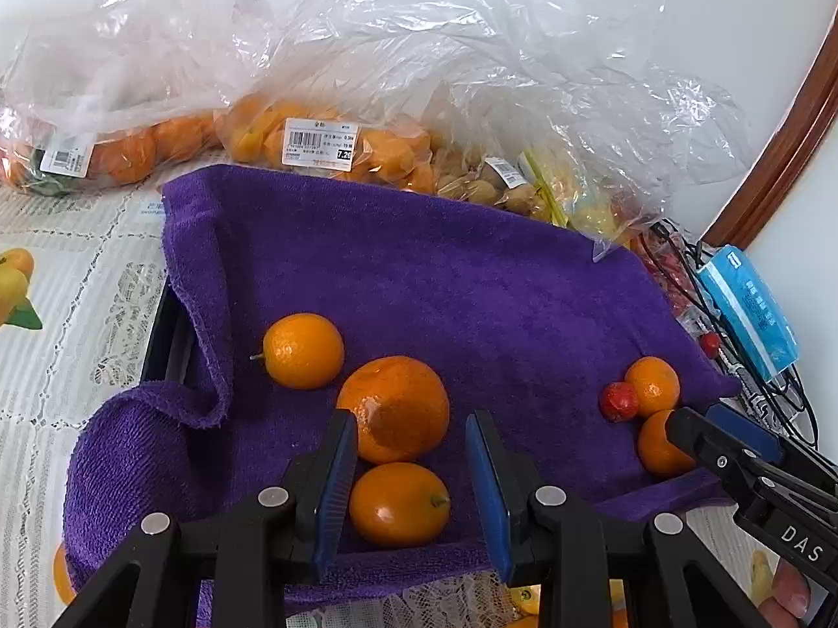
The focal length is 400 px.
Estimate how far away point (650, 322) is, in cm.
27.5
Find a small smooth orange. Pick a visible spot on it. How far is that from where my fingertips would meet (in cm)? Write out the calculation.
Where the fingertips would meet: at (412, 422), depth: about 13.1 cm
Small smooth orange: at (302, 353), depth: about 14.8 cm
Forward = object depth - fingertip depth = 14.8 - 13.1 = 1.7 cm
Right of the fingertips: about -4.2 cm
Down from the fingertips: about -2.1 cm
Straight-line distance = sqrt(forward^2 + right^2 + down^2) = sqrt(1.7^2 + (-4.2)^2 + (-2.1)^2) = 5.0 cm
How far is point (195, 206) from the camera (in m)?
0.17
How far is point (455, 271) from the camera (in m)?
0.26
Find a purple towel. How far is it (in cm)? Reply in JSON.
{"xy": [504, 300], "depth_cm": 25.5}
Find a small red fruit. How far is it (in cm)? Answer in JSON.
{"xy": [620, 403], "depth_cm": 20.3}
